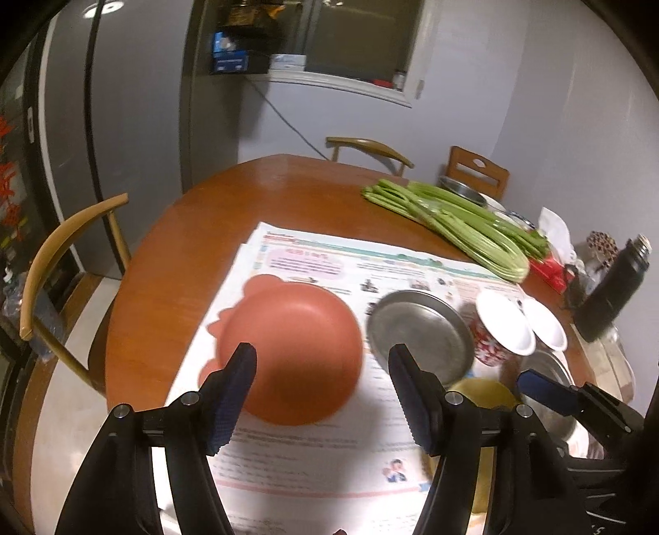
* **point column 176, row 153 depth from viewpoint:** 26.1 inches.
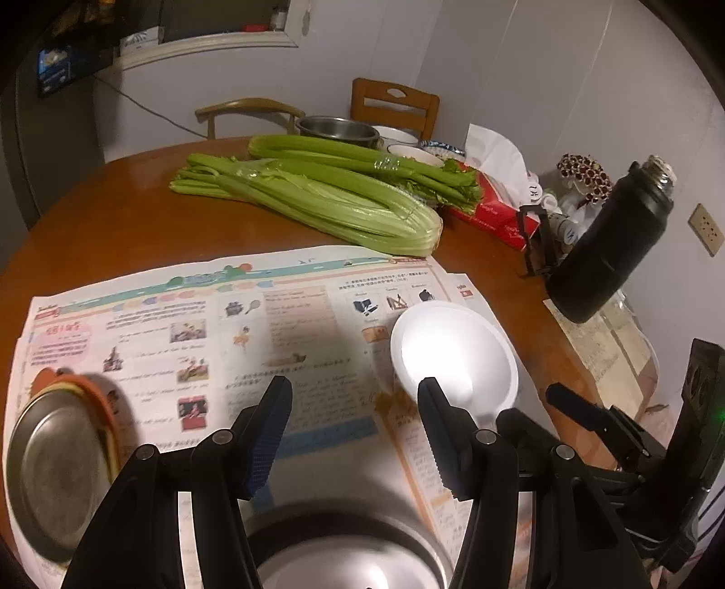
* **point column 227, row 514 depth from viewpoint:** 1.8 inches.
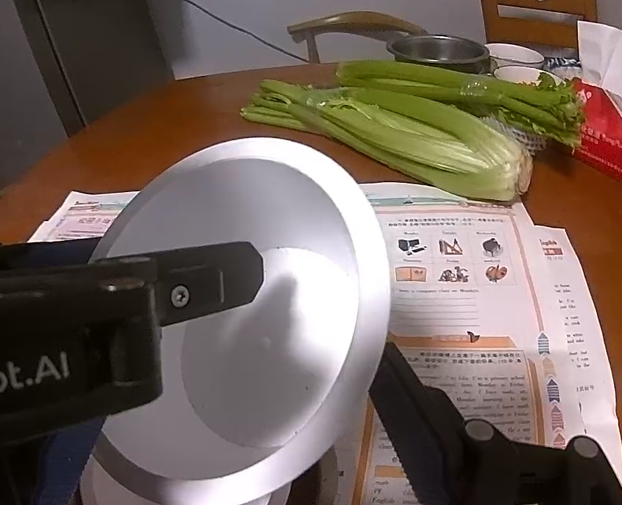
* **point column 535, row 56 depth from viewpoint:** 20.8 inches.
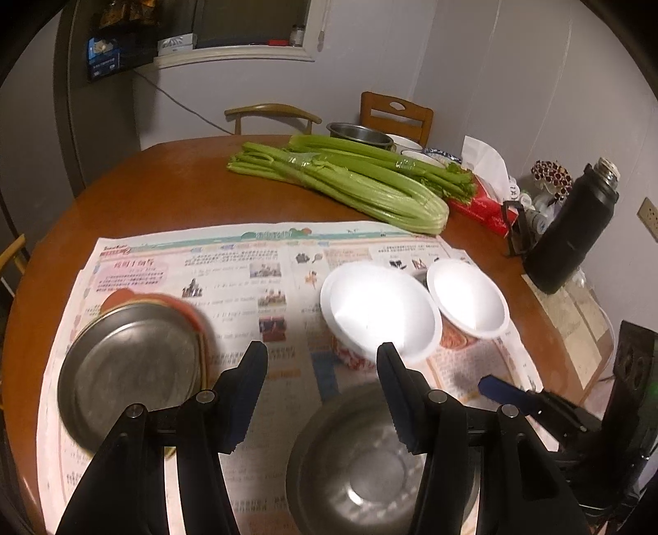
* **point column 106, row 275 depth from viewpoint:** 8.9 inches.
